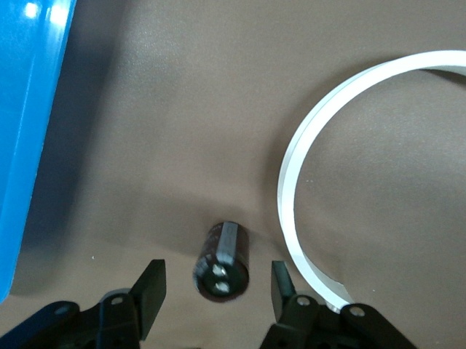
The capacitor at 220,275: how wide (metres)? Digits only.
0.026
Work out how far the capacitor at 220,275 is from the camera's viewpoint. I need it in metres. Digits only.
0.140
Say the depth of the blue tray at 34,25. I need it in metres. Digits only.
0.159
